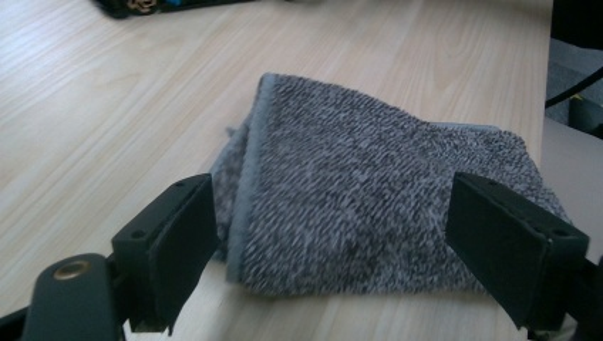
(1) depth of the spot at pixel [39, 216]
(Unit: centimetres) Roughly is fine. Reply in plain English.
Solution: Its depth is about 14 centimetres.
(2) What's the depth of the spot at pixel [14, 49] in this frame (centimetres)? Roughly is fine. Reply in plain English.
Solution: The depth is 18 centimetres.
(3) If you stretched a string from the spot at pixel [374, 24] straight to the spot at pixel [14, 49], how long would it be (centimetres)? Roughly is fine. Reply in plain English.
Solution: Straight line: 24 centimetres.
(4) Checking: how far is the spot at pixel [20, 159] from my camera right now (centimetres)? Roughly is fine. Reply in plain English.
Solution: The spot at pixel [20, 159] sits about 15 centimetres away.
